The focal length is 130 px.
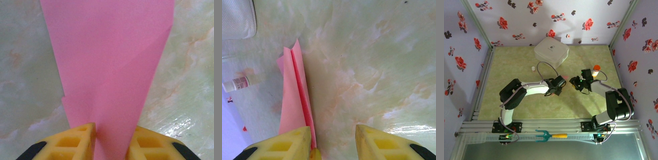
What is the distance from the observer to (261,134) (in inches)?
17.27

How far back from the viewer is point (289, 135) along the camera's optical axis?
0.252ft

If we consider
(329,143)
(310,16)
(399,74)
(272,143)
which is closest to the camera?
(272,143)

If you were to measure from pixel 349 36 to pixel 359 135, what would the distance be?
0.075 metres

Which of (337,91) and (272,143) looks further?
(337,91)

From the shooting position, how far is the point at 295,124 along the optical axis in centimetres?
16.3

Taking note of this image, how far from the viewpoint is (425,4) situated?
0.070m

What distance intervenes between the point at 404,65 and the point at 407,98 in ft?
0.076

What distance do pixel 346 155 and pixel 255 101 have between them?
0.299 meters

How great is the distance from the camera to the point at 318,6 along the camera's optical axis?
0.118 m

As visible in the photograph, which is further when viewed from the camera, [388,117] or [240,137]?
[240,137]

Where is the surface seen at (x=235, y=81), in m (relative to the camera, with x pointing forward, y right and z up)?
(0.323, -0.228, -0.004)

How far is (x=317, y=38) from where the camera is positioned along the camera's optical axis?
0.431 ft

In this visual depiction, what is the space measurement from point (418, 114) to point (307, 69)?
0.117 m

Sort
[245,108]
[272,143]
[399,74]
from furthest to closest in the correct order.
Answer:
[245,108]
[399,74]
[272,143]

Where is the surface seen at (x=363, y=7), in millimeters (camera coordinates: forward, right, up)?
(92, 25, 51)

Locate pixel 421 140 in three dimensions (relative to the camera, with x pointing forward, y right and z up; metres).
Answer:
(0.094, 0.067, -0.044)

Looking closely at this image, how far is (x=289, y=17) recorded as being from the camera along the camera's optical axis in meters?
0.150

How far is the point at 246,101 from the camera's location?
17.03 inches

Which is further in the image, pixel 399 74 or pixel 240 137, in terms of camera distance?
pixel 240 137

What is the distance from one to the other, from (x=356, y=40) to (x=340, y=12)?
26 mm

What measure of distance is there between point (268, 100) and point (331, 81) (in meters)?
0.206

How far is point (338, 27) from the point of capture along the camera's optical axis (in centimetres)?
11.1
